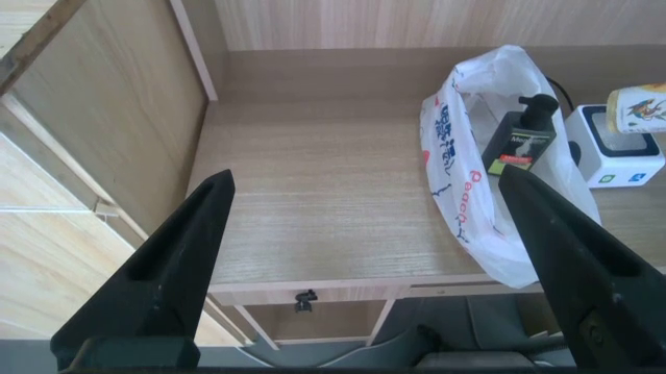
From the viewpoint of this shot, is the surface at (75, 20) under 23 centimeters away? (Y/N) N
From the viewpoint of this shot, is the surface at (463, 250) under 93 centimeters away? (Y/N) Y
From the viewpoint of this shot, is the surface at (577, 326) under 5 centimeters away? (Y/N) N
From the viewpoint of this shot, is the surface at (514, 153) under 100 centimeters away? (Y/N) Y
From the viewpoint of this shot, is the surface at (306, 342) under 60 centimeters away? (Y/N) N
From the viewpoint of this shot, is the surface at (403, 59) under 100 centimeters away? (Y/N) Y
